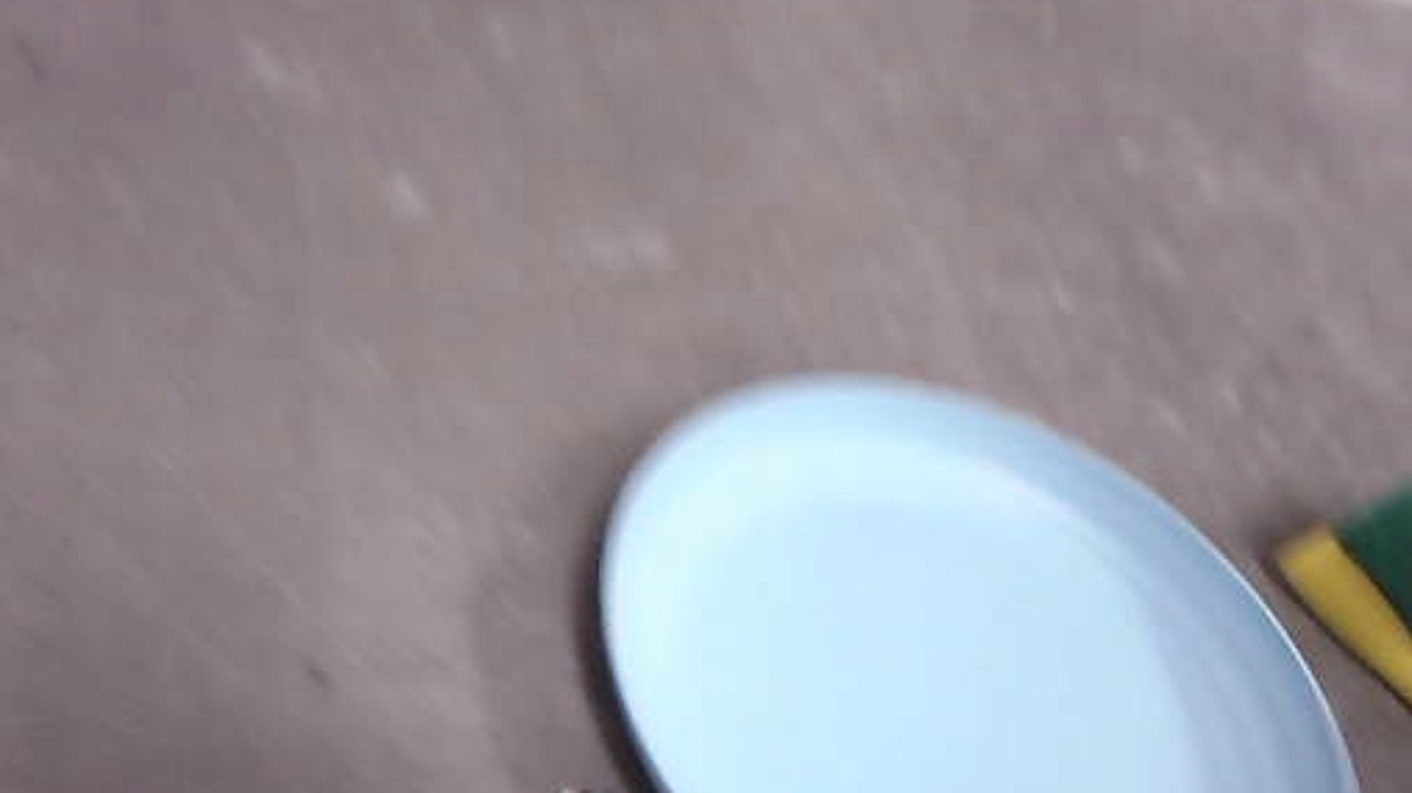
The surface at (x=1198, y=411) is 0 cm above the tabletop.
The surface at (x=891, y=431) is 2 cm above the tabletop.
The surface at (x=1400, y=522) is 4 cm above the tabletop.
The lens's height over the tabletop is 25 cm.
